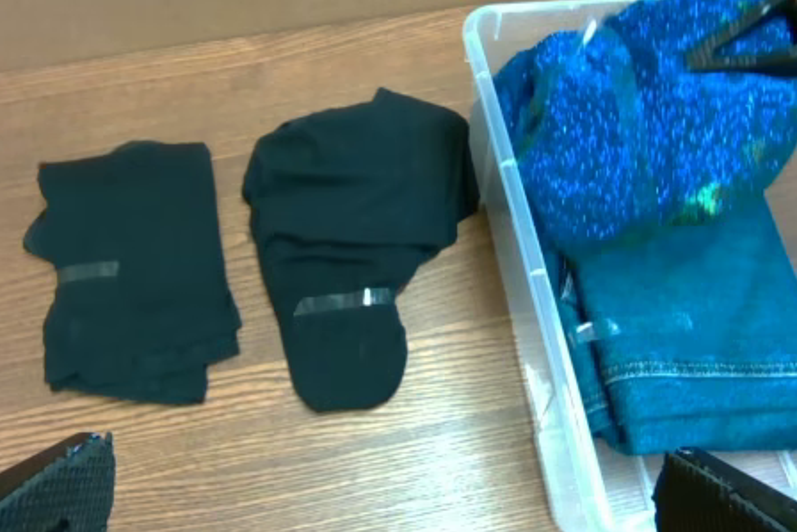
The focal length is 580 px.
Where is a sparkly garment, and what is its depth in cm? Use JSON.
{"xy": [655, 143], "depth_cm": 35.4}
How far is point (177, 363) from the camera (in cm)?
43.3
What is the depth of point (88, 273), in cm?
45.5
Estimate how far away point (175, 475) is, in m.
0.404
